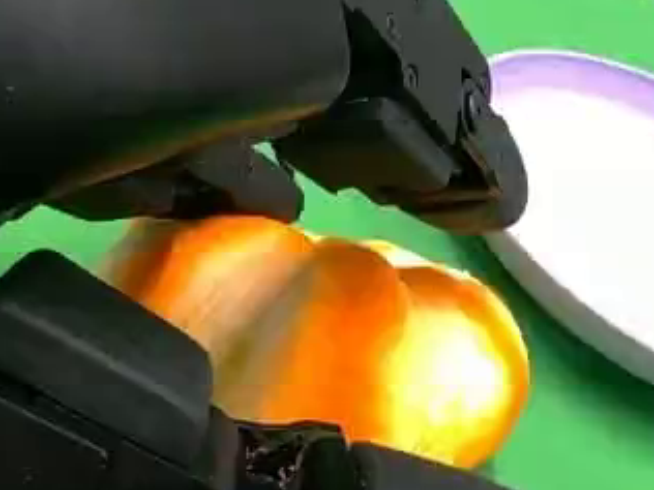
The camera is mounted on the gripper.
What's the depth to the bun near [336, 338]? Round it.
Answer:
6in
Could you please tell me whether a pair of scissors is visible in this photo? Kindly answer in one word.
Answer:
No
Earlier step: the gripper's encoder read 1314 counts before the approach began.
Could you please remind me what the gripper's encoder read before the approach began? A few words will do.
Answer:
1314 counts
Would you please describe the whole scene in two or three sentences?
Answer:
Black gripper parts reach in from the left and the top, around a shiny, lumpy orange-brown object that looks like bread. To the right is part of a white dish with a purple rim. Everything is set against a bright green surface.
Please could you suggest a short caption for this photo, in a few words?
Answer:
Robot gripper around a bread-like object
